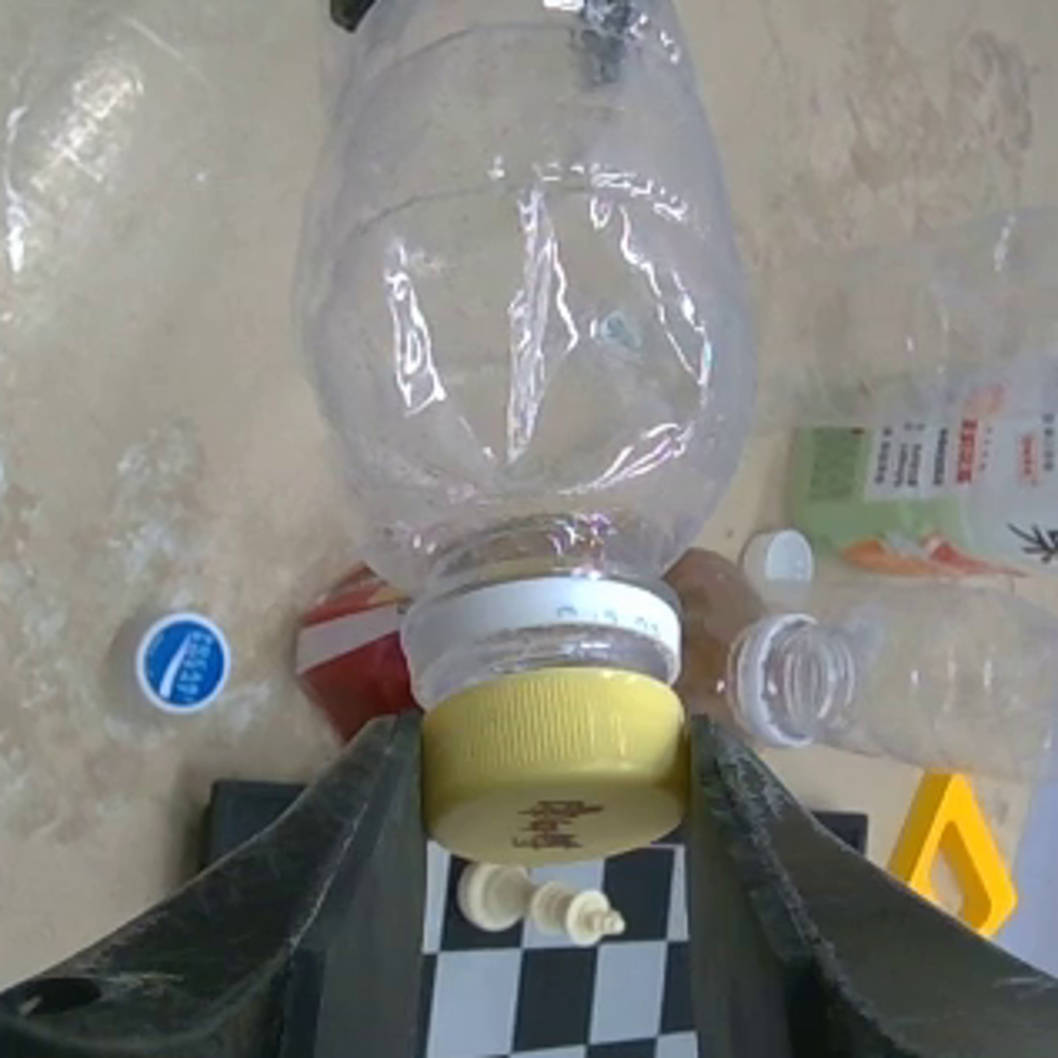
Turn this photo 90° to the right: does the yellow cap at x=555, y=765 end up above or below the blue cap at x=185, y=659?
Below.
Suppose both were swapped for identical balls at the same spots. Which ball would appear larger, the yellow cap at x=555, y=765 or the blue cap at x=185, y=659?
The yellow cap.
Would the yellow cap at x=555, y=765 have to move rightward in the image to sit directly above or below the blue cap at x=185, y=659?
No.
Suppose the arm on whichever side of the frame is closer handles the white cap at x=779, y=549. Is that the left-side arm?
No.
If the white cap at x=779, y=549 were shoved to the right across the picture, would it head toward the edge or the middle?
The edge.
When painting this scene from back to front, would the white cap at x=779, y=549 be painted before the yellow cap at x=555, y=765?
Yes.
